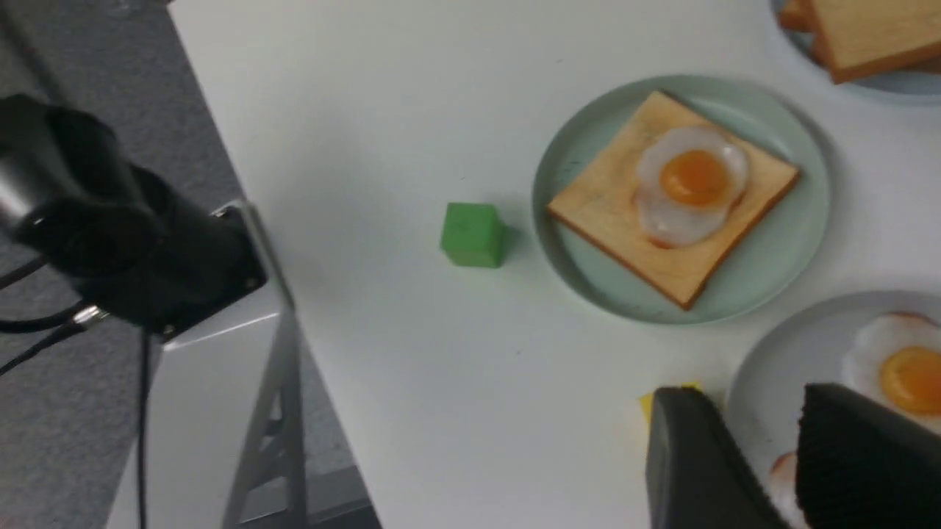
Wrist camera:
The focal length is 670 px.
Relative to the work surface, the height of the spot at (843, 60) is 5.1 cm.
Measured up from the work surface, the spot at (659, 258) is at 1.9 cm.
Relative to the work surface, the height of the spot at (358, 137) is 0.0 cm.
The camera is 42.6 cm above the work surface.
